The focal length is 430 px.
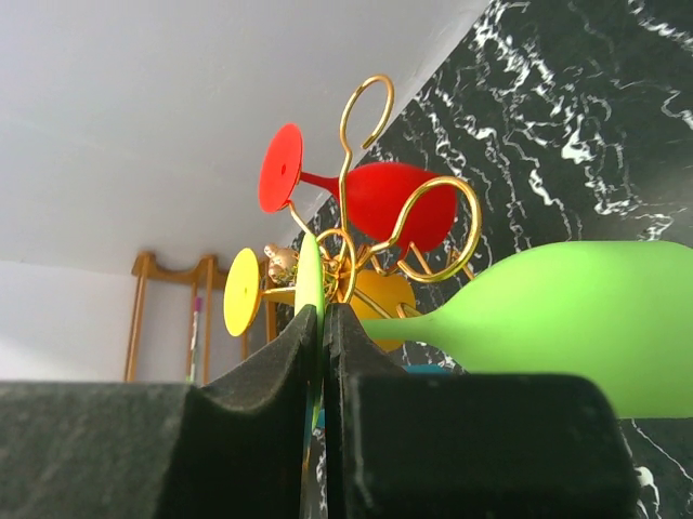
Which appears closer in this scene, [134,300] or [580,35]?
[580,35]

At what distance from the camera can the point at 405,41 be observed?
0.659 metres

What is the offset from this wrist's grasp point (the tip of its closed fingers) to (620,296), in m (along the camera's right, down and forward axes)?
(0.111, -0.004, 0.009)

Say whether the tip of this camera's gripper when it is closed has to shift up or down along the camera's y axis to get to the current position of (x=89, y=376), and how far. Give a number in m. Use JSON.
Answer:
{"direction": "down", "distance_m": 0.221}

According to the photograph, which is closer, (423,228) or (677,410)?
(677,410)

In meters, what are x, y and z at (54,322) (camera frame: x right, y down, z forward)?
(-0.625, 0.127, 0.901)

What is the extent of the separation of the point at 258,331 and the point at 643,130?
2.893 feet

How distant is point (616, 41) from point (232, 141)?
589 millimetres

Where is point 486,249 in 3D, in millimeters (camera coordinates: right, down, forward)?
(176, -18, 538)

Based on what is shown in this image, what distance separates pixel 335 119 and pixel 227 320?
1.637 ft

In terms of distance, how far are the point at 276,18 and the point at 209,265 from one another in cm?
58.7

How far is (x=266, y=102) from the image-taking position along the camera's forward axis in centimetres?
71.3

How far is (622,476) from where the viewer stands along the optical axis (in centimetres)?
3.0

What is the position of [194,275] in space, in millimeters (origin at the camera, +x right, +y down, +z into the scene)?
(-387, 29, 1077)

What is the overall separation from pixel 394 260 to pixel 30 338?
2.506 feet

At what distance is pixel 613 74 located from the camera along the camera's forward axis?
0.443 m

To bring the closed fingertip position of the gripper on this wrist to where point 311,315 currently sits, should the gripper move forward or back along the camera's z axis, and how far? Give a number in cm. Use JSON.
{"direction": "back", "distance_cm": 1.9}

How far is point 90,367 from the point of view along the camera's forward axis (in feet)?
2.934

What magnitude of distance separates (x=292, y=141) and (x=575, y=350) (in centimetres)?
25.6

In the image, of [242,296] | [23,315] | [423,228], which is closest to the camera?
[242,296]

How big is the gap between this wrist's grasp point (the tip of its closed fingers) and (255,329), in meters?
0.967

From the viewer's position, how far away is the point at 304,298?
161 millimetres

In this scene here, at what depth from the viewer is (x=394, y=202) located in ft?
1.245

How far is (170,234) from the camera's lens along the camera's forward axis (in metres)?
0.950

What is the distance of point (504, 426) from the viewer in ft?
0.103

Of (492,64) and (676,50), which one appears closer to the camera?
(676,50)

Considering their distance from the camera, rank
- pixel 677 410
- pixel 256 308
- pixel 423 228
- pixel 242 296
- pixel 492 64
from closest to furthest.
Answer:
pixel 677 410
pixel 256 308
pixel 242 296
pixel 423 228
pixel 492 64
